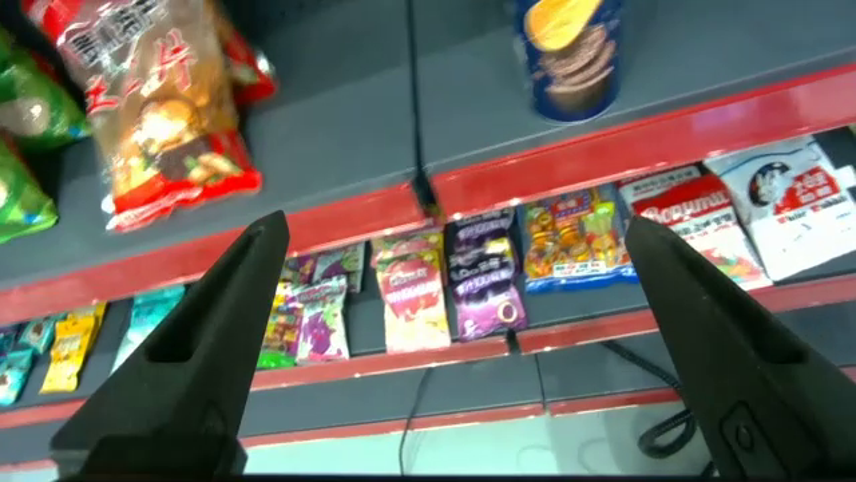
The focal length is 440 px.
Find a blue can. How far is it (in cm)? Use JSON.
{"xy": [566, 27], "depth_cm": 24.8}
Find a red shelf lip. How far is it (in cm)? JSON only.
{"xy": [800, 106], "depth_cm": 27.9}
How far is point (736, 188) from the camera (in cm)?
61.7
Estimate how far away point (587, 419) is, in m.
0.996
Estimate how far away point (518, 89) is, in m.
0.349
